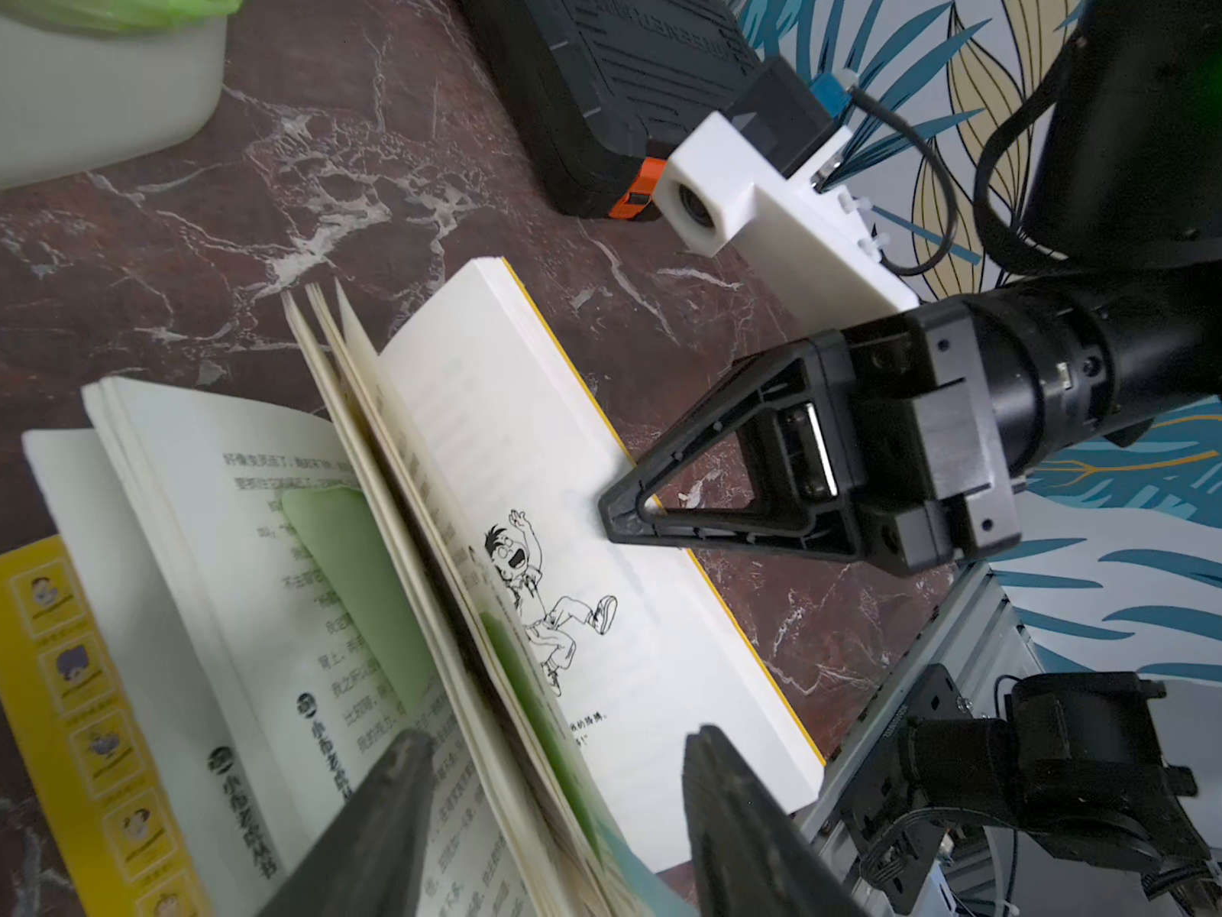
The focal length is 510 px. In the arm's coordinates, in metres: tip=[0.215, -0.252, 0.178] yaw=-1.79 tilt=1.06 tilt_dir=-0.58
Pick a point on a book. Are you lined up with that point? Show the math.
Book: pixel (555, 647)
Spot straight below the gripper: (350, 749)
Error right in the picture ≈ 0.047 m
Error up in the picture ≈ 0.030 m
Picture right, in the arm's axes = (cos(yaw), sin(yaw)) = (cos(-1.79), sin(-1.79)) = (-0.217, -0.976)
Picture up, in the arm's axes = (-sin(yaw), cos(yaw)) = (0.976, -0.217)
Move = error right × picture right + error up × picture up = 0.047 × (-0.217, -0.976) + 0.030 × (0.976, -0.217) = (0.019, -0.052) m
Target = tip + move = (0.215, -0.252) + (0.019, -0.052) = (0.234, -0.304) m
Length of the move = √(0.019² + (-0.052)²) = 0.055 m
Lined up (within 0.02 m)? 0.055 ≥ 0.02, so no
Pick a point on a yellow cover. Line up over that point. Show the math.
Yellow cover: pixel (82, 746)
Spot straight below the gripper: (350, 749)
Error right in the picture ≈ -0.089 m
Error up in the picture ≈ 0.001 m
Picture right, in the arm's axes = (cos(yaw), sin(yaw)) = (cos(-1.79), sin(-1.79)) = (-0.217, -0.976)
Picture up, in the arm's axes = (-sin(yaw), cos(yaw)) = (0.976, -0.217)
Move = error right × picture right + error up × picture up = -0.089 × (-0.217, -0.976) + 0.001 × (0.976, -0.217) = (0.020, 0.087) m
Target = tip + move = (0.215, -0.252) + (0.020, 0.087) = (0.235, -0.165) m
Length of the move = √(0.020² + 0.087²) = 0.089 m
Already lined up (within 0.02 m)? 0.089 ≥ 0.02, so no
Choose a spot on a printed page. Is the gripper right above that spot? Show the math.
Printed page: pixel (219, 453)
Spot straight below the gripper: (350, 749)
Error right in the picture ≈ -0.069 m
Error up in the picture ≈ 0.062 m
Picture right, in the arm's axes = (cos(yaw), sin(yaw)) = (cos(-1.79), sin(-1.79)) = (-0.217, -0.976)
Picture up, in the arm's axes = (-sin(yaw), cos(yaw)) = (0.976, -0.217)
Move = error right × picture right + error up × picture up = -0.069 × (-0.217, -0.976) + 0.062 × (0.976, -0.217) = (0.075, 0.054) m
Target = tip + move = (0.215, -0.252) + (0.075, 0.054) = (0.290, -0.198) m
Length of the move = √(0.075² + 0.054²) = 0.092 m
Lined up (within 0.02 m)? 0.092 ≥ 0.02, so no
